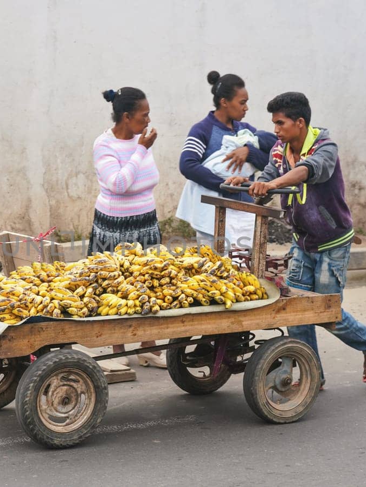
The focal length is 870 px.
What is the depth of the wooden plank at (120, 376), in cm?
596.5
